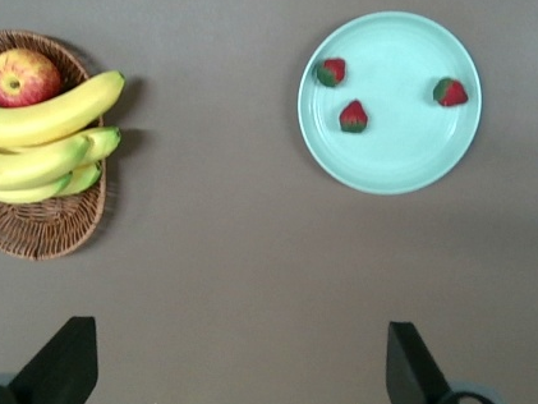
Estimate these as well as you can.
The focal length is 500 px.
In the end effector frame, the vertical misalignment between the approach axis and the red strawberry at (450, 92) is 105 millimetres up.
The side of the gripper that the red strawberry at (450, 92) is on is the right.
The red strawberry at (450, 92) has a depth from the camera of 529 millimetres.
